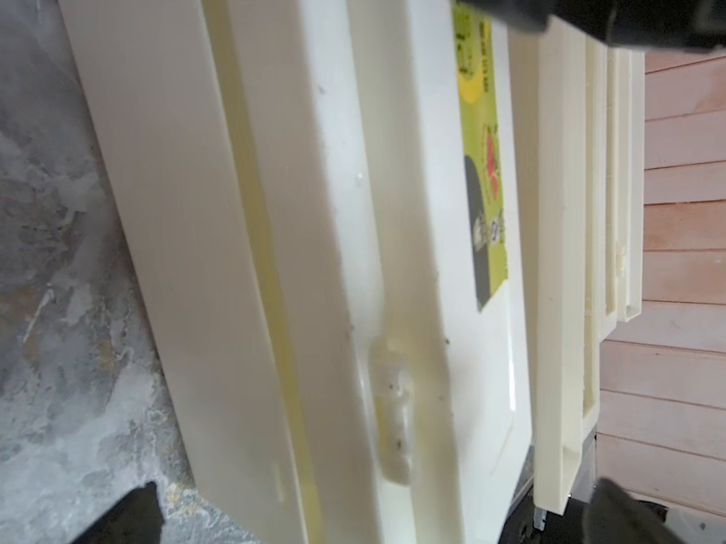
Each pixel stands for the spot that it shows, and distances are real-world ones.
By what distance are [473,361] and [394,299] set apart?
0.082 feet

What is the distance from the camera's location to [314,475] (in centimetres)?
10.9

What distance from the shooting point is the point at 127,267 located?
143 mm

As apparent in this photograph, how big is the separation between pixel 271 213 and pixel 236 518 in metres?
0.105

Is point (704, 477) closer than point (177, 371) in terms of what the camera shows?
No

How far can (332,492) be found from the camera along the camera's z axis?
0.346 feet

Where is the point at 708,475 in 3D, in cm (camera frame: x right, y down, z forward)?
(50.2, 27.5, 63.3)

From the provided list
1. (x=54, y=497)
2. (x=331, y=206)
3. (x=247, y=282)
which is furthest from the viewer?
(x=54, y=497)

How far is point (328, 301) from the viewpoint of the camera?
8.7cm

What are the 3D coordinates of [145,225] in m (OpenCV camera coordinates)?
(-0.064, -0.013, 0.128)

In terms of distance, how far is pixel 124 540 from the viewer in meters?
0.082

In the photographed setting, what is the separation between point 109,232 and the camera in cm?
13.9

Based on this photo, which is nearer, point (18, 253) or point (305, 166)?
point (305, 166)

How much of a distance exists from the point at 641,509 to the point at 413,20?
94mm

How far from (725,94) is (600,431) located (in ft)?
1.658

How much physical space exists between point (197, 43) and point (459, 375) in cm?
8.5

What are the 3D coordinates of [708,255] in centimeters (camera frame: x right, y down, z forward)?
(49.1, -2.2, 60.8)

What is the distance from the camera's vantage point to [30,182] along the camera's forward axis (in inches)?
4.84

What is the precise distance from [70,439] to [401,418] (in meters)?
0.106

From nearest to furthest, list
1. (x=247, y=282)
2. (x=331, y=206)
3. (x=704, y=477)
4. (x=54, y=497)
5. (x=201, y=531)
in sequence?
(x=331, y=206)
(x=247, y=282)
(x=54, y=497)
(x=201, y=531)
(x=704, y=477)

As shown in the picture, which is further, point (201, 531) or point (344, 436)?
point (201, 531)

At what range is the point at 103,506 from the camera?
0.141 m

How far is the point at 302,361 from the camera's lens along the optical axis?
98mm
